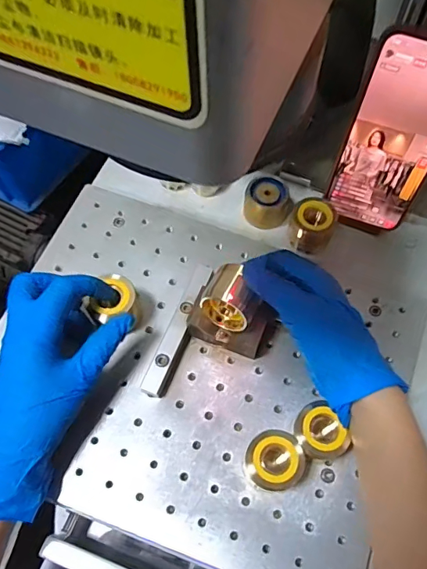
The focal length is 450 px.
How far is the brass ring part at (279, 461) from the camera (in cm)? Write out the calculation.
Opposite edges: (244, 460), (307, 461)
True size ≈ 4.6 cm
Size in the image = sqrt((307 - 244)^2 + (461 - 460)^2) = 63 px
Distance from the camera = focal length * true size / size in the image = 450 * 4.6 / 63 = 32.9 cm
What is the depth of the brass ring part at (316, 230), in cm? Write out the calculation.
Opposite edges: (313, 197), (313, 254)
True size ≈ 5.2 cm
Size in the image = 254 - 197 = 57 px
Distance from the camera = focal length * true size / size in the image = 450 * 5.2 / 57 = 41.1 cm
